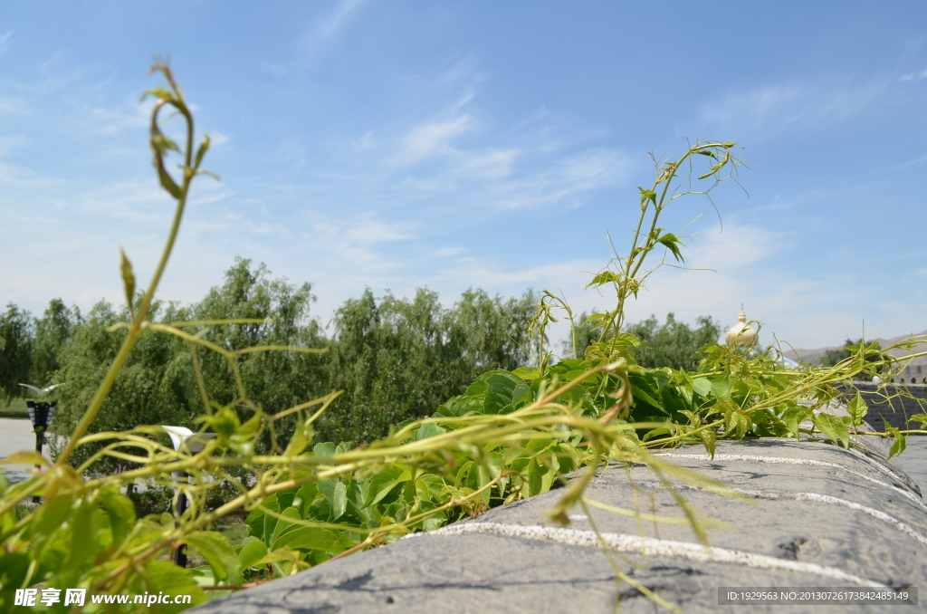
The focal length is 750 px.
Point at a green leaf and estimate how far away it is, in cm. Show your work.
Pixel: (310, 540)
Edge pixels: (276, 539), (340, 541)
Apparent span = sqrt((340 - 276)^2 + (541 - 539)^2) = 64 px
Real span: about 4.6 cm
Distance from the camera = focal length * real span / apparent span = 750 * 4.6 / 64 = 53.9 cm
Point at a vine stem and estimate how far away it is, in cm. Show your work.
Pixel: (158, 271)
Edge pixels: (64, 463), (169, 71)
Apparent span = sqrt((169 - 64)^2 + (463 - 71)^2) = 406 px
Real span: about 19.5 cm
Distance from the camera = focal length * real span / apparent span = 750 * 19.5 / 406 = 36.0 cm
